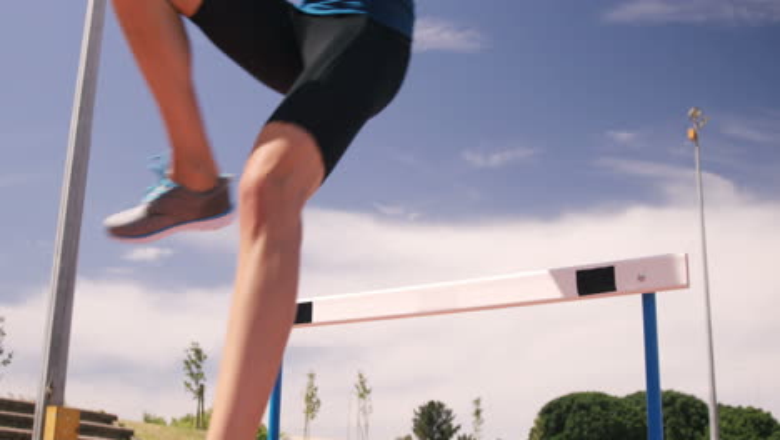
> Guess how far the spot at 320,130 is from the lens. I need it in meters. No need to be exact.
1.5 m
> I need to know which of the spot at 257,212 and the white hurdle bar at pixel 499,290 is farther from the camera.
the white hurdle bar at pixel 499,290
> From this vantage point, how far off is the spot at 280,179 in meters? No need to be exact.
1.5 m
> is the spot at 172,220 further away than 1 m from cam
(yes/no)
yes
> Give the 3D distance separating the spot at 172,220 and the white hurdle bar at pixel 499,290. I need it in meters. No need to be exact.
1.5 m
